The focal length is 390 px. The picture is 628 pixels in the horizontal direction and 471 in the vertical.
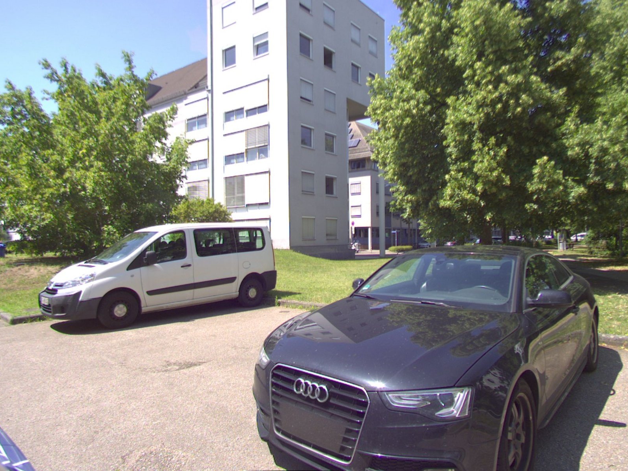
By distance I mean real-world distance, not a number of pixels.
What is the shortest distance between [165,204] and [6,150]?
242 inches

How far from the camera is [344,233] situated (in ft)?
98.6

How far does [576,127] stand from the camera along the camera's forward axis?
10.2 m

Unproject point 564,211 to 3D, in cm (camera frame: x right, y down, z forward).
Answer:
(643, -60, 1035)

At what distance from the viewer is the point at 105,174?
13197mm

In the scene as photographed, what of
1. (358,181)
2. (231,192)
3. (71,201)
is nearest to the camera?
(71,201)

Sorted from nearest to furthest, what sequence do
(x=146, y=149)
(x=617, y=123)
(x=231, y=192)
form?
(x=617, y=123), (x=146, y=149), (x=231, y=192)

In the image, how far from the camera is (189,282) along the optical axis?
306 inches

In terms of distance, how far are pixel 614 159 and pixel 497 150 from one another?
96.2 inches

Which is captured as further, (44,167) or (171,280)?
(44,167)

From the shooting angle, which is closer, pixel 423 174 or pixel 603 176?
pixel 603 176

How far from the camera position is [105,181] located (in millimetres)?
13368

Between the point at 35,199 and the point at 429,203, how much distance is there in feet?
40.9

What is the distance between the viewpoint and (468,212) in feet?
36.6

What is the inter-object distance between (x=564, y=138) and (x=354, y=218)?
42959mm

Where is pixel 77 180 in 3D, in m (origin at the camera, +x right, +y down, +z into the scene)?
(-8.58, -1.93, 13.87)

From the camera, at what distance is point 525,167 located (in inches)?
415

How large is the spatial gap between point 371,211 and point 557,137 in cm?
4172

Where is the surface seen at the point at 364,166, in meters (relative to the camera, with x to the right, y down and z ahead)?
(7.45, -10.12, 59.08)

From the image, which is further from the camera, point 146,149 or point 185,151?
point 185,151

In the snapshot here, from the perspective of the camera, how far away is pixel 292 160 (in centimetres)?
2563

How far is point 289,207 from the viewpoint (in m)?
25.4

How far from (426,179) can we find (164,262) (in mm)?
8333
